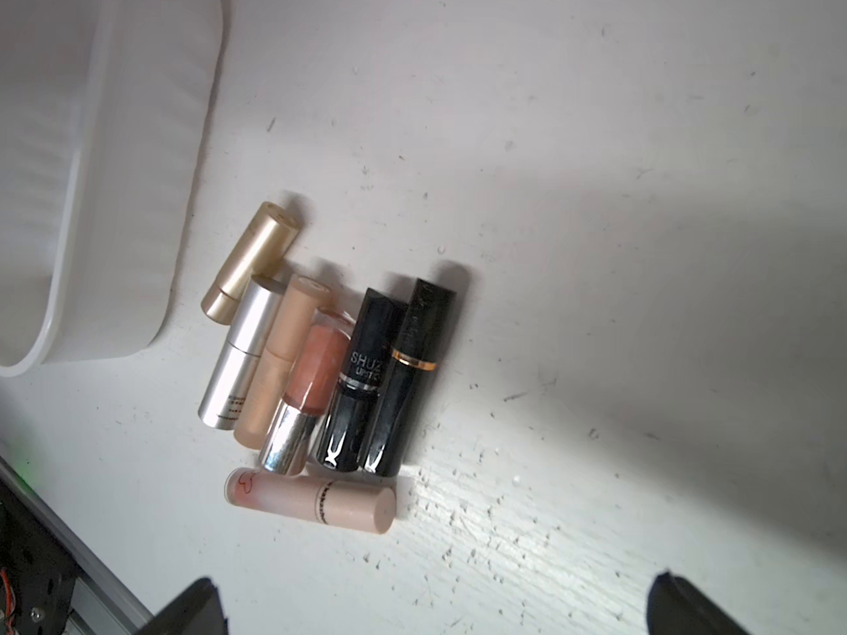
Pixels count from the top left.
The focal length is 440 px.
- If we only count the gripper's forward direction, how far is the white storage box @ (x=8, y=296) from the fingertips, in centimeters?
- around 21.0 centimeters
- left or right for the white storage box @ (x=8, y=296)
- left
